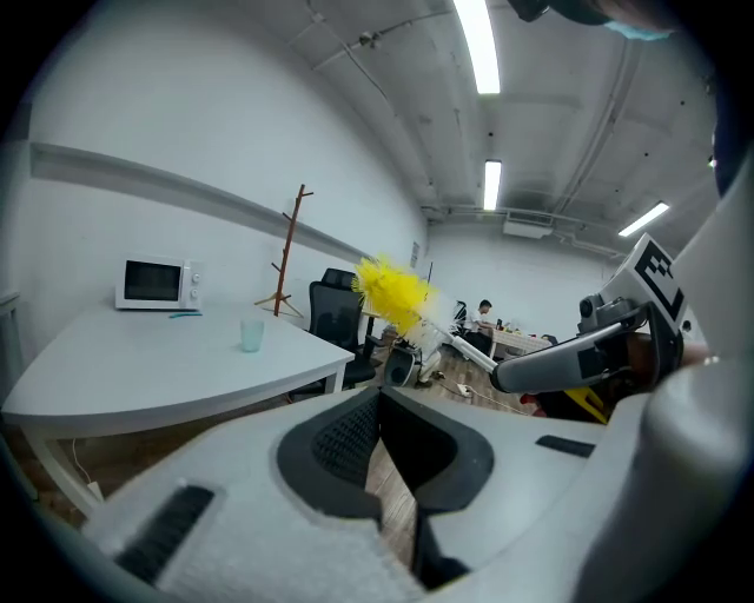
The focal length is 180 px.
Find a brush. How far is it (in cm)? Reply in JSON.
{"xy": [420, 312], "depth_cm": 15.0}
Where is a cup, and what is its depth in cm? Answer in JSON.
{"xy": [252, 327], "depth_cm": 47.2}
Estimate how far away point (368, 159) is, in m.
1.91
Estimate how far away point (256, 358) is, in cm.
46.3
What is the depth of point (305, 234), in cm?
159.0
